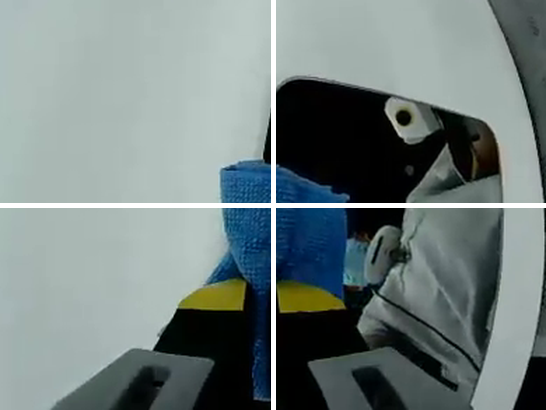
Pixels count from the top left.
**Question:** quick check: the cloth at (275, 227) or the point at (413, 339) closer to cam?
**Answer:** cloth at (275, 227)

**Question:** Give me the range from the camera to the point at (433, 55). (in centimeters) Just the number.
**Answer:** 17.9

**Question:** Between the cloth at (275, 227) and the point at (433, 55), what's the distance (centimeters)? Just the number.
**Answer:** 18.0

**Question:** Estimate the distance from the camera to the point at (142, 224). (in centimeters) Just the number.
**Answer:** 14.4

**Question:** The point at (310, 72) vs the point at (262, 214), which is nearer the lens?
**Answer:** point at (262, 214)

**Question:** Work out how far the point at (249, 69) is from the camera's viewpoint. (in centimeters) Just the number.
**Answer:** 16.4

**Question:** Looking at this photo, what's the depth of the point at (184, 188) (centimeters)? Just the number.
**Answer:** 14.9

